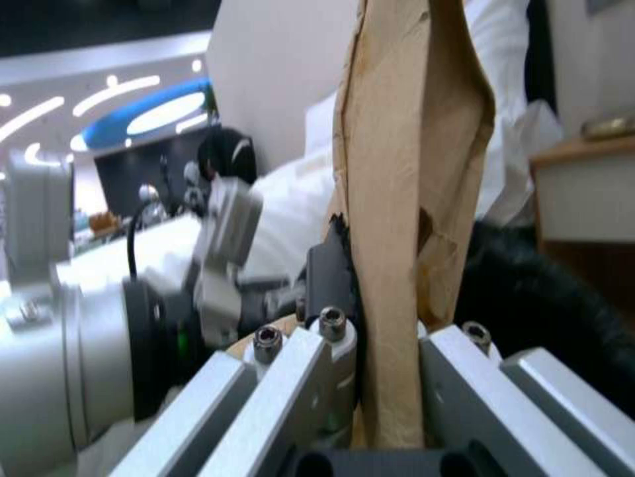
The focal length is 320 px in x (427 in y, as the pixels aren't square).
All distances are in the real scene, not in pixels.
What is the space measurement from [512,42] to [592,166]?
46.8 cm

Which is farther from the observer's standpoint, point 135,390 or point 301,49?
point 301,49

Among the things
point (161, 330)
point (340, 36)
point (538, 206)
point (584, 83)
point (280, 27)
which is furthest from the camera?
point (280, 27)

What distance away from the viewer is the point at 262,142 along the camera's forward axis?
100.52 inches

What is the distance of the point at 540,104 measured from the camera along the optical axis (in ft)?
3.386

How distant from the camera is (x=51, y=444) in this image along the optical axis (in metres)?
0.178

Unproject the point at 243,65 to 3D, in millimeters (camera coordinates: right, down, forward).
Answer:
(-592, -1019, 2519)

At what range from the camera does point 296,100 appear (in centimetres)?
207.0

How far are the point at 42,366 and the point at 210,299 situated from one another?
91 millimetres

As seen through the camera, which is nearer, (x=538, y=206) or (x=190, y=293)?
(x=190, y=293)

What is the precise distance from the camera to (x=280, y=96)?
86.74 inches

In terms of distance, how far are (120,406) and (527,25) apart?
1.301 metres

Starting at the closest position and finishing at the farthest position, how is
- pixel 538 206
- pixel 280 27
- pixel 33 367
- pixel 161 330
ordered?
pixel 33 367
pixel 161 330
pixel 538 206
pixel 280 27

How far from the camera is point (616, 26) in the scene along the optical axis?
925mm

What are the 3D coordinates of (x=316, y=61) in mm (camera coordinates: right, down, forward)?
(-11, -762, 1836)

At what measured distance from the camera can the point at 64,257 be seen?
188 millimetres

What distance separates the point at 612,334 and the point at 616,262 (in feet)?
3.450

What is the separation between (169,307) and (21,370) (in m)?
0.076

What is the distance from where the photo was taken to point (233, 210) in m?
0.235

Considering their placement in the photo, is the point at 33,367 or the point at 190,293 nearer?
the point at 33,367

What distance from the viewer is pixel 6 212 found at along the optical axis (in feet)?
0.567

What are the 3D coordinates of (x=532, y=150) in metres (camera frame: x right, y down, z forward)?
(0.633, -0.198, 0.948)

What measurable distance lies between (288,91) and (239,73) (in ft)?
2.365
